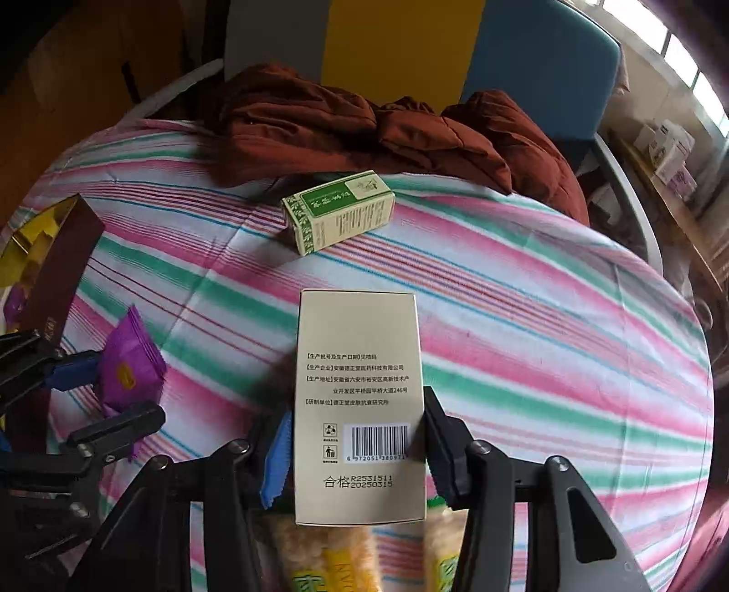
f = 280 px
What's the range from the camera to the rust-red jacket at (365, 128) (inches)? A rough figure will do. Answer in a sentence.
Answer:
The rust-red jacket at (365, 128) is at a depth of 8 in.
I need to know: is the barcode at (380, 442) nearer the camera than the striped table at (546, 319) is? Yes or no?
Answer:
Yes
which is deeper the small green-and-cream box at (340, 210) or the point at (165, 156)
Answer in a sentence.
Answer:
Between the point at (165, 156) and the small green-and-cream box at (340, 210), the one that lies farther from the camera is the point at (165, 156).
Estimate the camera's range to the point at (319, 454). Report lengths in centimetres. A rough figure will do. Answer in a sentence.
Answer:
From the lens, the point at (319, 454) is about 9 cm away.
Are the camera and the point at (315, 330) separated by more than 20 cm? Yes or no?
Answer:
No
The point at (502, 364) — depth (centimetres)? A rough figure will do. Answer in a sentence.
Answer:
From where the picture was taken, the point at (502, 364) is about 17 cm away.
